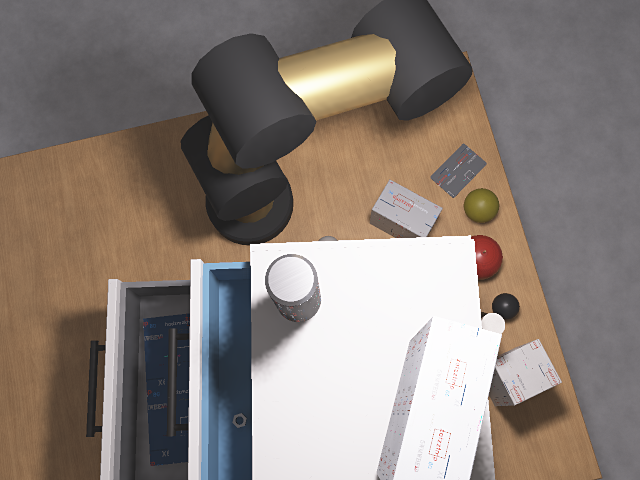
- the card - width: 5.3 cm
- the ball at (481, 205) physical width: 5.3 cm
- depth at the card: 118.4 cm
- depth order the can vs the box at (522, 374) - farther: the box
